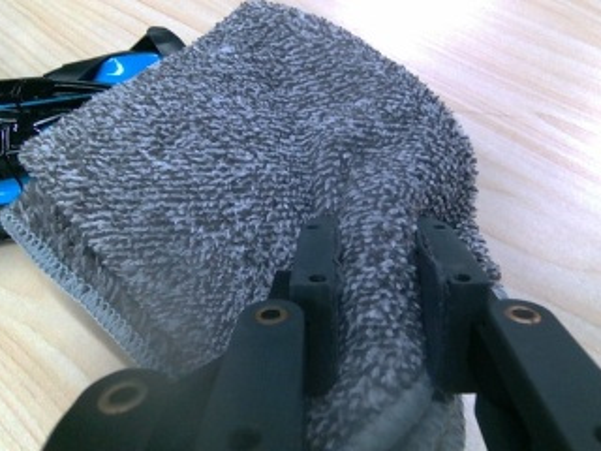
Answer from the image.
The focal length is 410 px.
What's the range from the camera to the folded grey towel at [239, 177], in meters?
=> 0.106 m
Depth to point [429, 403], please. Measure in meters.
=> 0.073 m
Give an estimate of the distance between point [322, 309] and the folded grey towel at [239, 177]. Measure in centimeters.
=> 4.8 cm
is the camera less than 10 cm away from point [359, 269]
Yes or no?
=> yes
